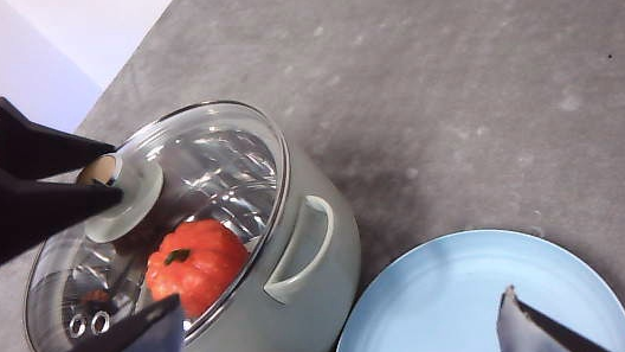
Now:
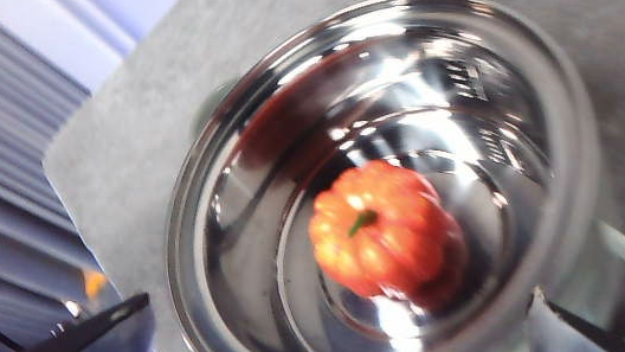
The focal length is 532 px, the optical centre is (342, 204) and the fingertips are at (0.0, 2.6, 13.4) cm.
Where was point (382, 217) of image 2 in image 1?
[193, 252]
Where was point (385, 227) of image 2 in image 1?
[195, 256]
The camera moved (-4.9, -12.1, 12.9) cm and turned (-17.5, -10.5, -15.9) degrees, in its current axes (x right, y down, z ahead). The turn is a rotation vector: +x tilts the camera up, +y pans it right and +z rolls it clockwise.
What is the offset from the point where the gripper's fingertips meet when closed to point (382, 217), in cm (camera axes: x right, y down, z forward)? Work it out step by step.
Match in image 1: (193, 252)
Lens distortion: small
With the camera's turn undone = (193, 252) rotated by (17.5, 10.5, 15.9) degrees = (306, 61)
Parallax in y = 61 - 217 = -156 px
Pixels from centre = 61 - 204 = -143 px
Depth = (focal length * move down - pixels from centre * move ahead) / parallax = (532 * (-12.1) - (-143) * 12.9) / (-156) = (-6437.2 - (-1844.7)) / (-156) = -4592.5 / (-156) = 29.4 cm
Right of the camera = (x - centre x) * depth / focal length = (382 - 342) * 29.4 / 532 = 2.2 cm
Down from the camera = (y - centre y) * depth / focal length = (217 - 204) * 29.4 / 532 = 0.7 cm
Offset = (right, down, depth) - fingertips = (2.2, 0.7, 29.4) - (0.0, 2.6, 13.4) = (2.2, -1.9, 16.0) cm
Between the fingers? no
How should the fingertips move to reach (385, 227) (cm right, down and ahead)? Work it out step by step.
Match in image 1: (195, 256)
Lens distortion: small
With the camera's turn undone = (195, 256) rotated by (17.5, 10.5, 15.9) degrees = (307, 65)
Parallax in y = 65 - 227 = -162 px
Pixels from centre = 65 - 204 = -139 px
Depth = (focal length * move down - pixels from centre * move ahead) / parallax = (532 * (-12.1) - (-139) * 12.9) / (-162) = (-6437.2 - (-1793.1)) / (-162) = -4644.1 / (-162) = 28.7 cm
Right of the camera = (x - centre x) * depth / focal length = (385 - 342) * 28.7 / 532 = 2.3 cm
Down from the camera = (y - centre y) * depth / focal length = (227 - 204) * 28.7 / 532 = 1.2 cm
Offset = (right, down, depth) - fingertips = (2.3, 1.2, 28.7) - (0.0, 2.6, 13.4) = (2.3, -1.4, 15.3) cm
Between the fingers? no
